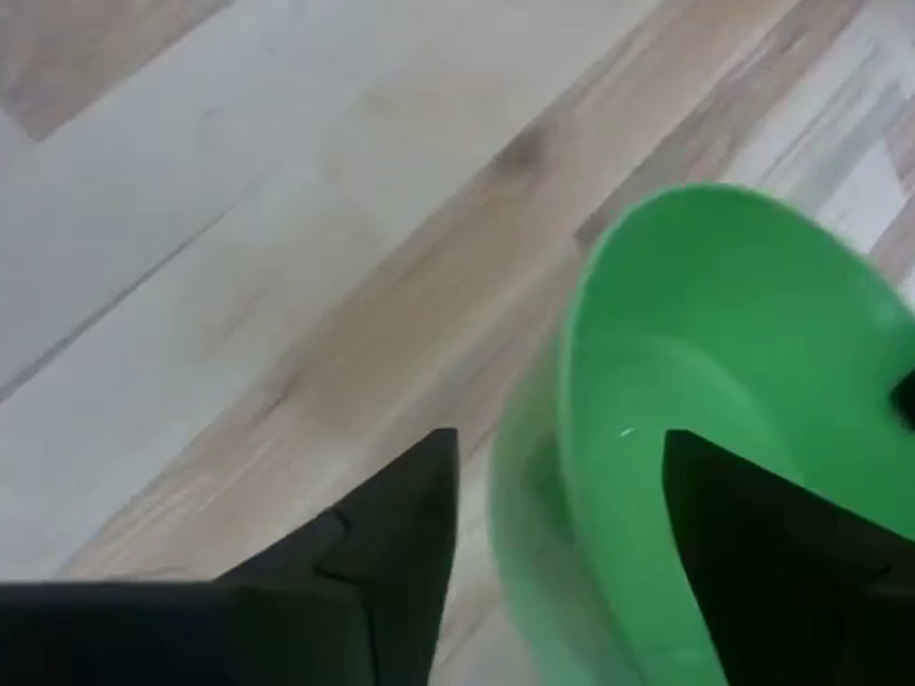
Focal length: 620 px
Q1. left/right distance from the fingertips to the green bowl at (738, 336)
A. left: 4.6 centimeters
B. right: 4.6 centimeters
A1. B

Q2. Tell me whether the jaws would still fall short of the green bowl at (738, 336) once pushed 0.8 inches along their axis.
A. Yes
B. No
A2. A

